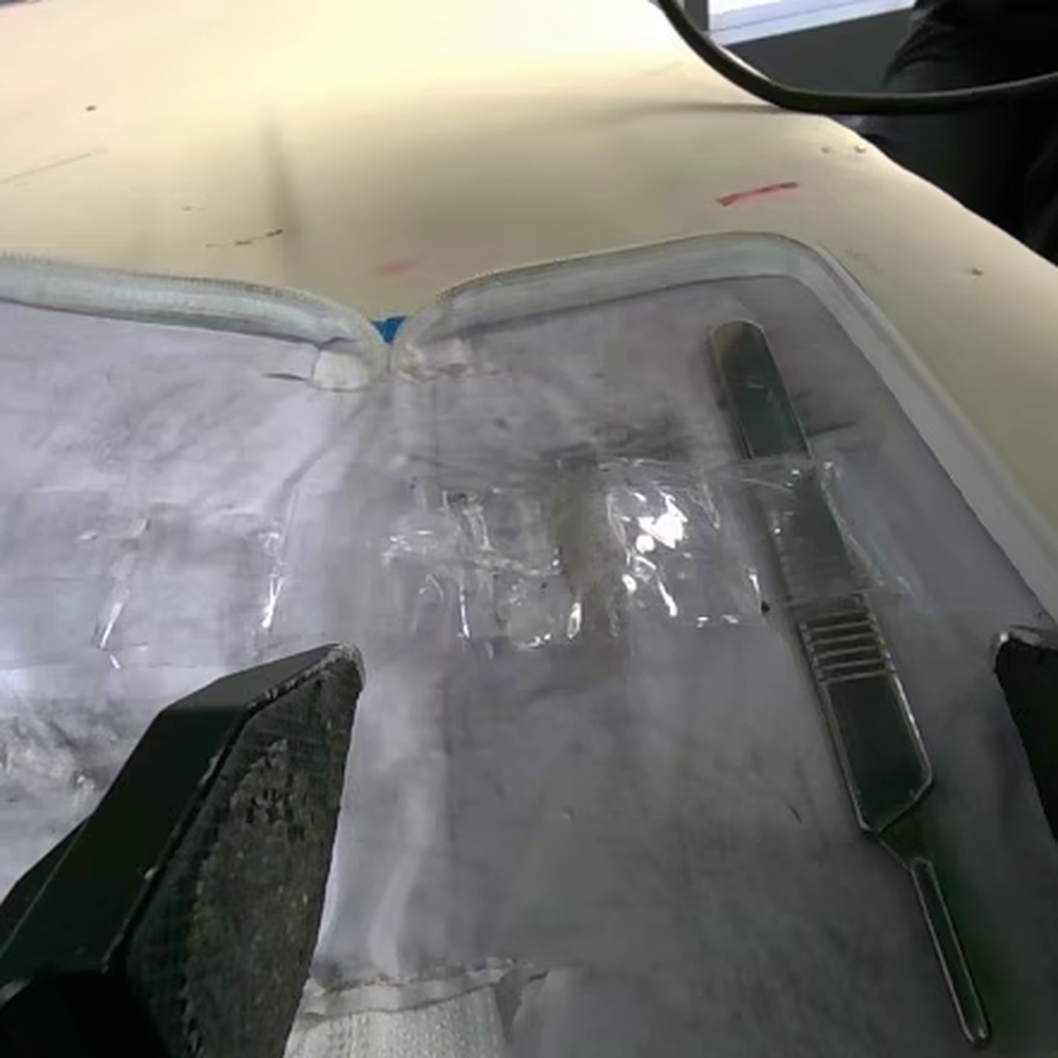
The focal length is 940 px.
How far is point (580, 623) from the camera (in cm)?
11.1
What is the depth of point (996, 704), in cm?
9.8
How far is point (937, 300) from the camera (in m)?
0.15
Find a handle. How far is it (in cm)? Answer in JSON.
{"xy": [932, 898], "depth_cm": 8.5}
